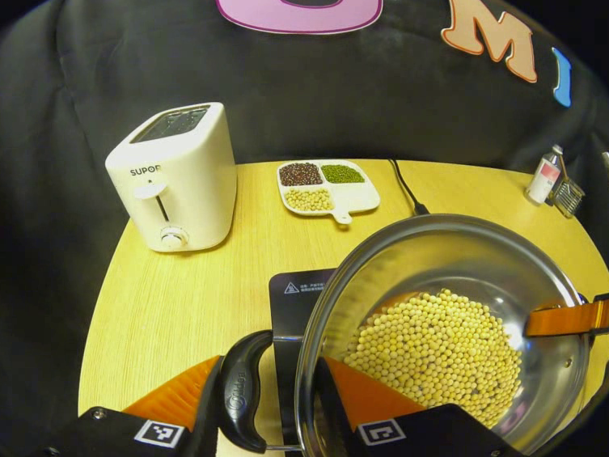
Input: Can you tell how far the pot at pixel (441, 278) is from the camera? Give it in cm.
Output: Around 21.0 cm.
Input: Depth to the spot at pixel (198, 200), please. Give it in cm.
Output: The spot at pixel (198, 200) sits about 25.3 cm away.
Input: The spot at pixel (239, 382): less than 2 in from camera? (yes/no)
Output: no
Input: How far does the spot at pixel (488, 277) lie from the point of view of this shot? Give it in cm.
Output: Roughly 20.4 cm from the viewpoint.
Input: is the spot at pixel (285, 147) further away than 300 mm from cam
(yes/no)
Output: yes
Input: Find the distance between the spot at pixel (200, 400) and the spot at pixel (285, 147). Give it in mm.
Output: About 460 mm.
